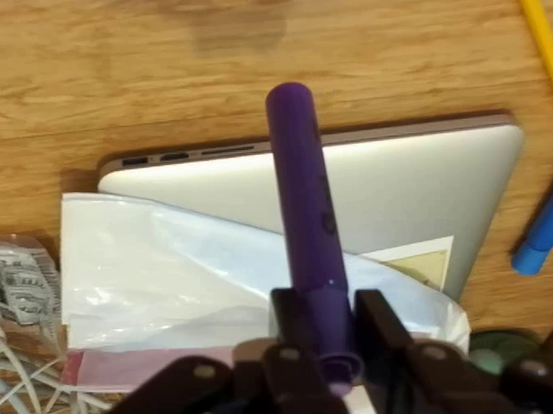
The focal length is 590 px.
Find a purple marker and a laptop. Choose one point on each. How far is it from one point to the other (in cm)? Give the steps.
Purple marker: at (307, 211), depth ≈ 17.6 cm
Laptop: at (419, 175), depth ≈ 31.4 cm
Gap across the image ≈ 8.5 cm
Depth gap = 31.4 - 17.6 = 13.8 cm
Straight-line distance = √(gap across the image² + depth gap²) = √(8.5² + 13.8²) = 16.2 cm
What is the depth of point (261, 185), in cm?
30.8
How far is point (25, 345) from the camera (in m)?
0.402
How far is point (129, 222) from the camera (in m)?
0.309
